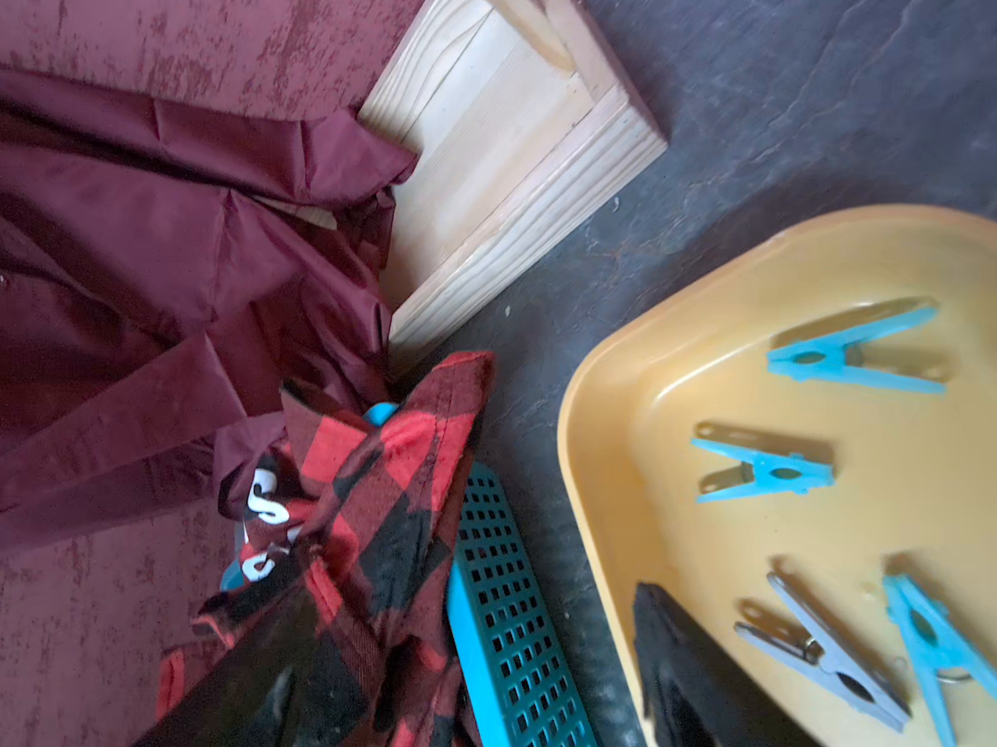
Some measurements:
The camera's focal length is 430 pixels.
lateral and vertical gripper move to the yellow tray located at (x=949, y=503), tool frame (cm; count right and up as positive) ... 18.0, -2.5
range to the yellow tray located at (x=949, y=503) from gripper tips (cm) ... 19.1
